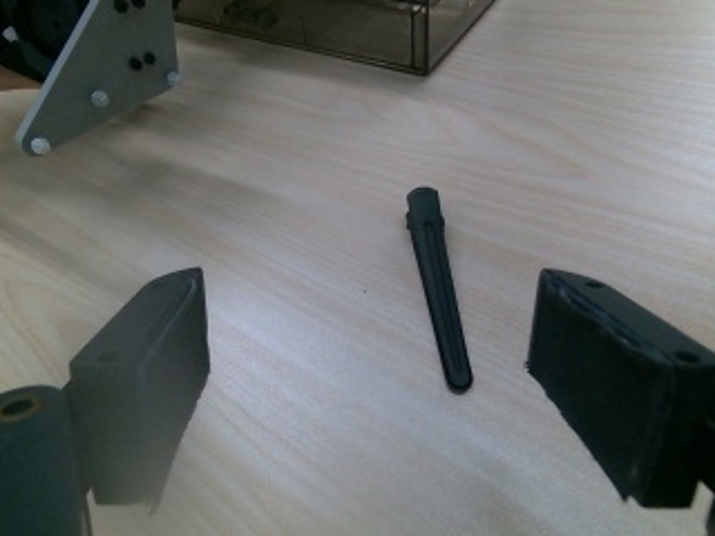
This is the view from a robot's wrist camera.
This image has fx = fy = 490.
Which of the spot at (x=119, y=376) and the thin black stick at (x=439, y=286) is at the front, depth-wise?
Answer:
The spot at (x=119, y=376) is closer to the camera.
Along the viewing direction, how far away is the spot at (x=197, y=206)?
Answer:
The camera is 21.9 centimetres from the spot at (x=197, y=206).
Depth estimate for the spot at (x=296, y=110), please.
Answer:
Somewhere near 25.4 centimetres.
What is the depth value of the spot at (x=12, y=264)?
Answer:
About 21.1 centimetres from the camera.
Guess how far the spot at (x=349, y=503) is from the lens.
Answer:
I'd say 13.9 centimetres.
